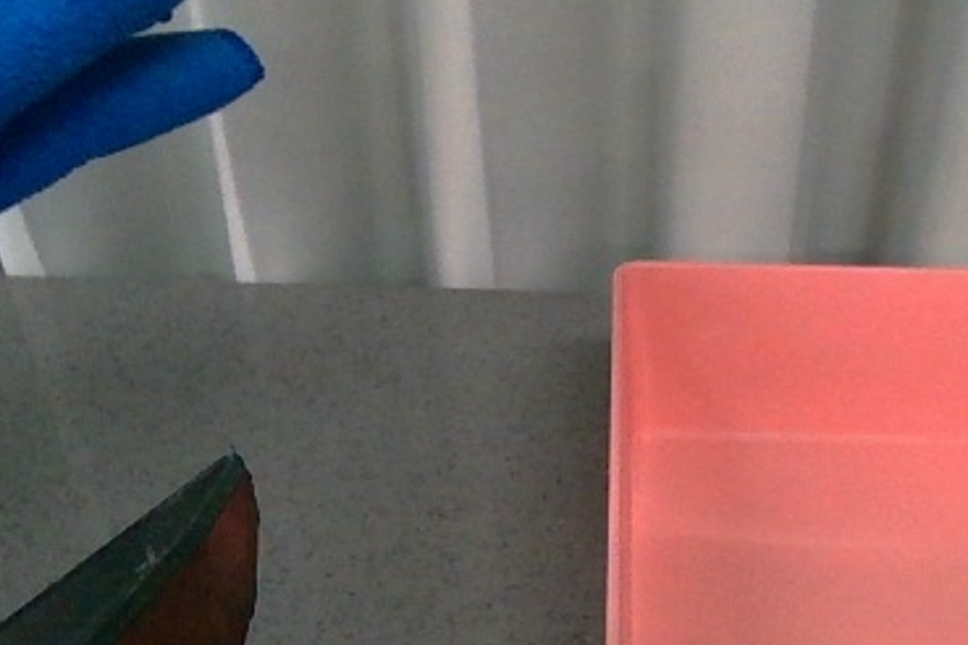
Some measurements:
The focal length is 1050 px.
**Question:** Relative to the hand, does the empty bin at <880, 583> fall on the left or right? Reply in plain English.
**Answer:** The empty bin at <880, 583> is positioned to the gripper's right.

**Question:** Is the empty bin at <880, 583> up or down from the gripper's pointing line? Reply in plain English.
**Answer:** In the gripper's own frame, pointing straight at the empty bin at <880, 583> requires the gripper to move down.

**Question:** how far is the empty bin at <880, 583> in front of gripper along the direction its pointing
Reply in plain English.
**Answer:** The gripper's remaining advance to be level with the empty bin at <880, 583> is 26.1 cm.

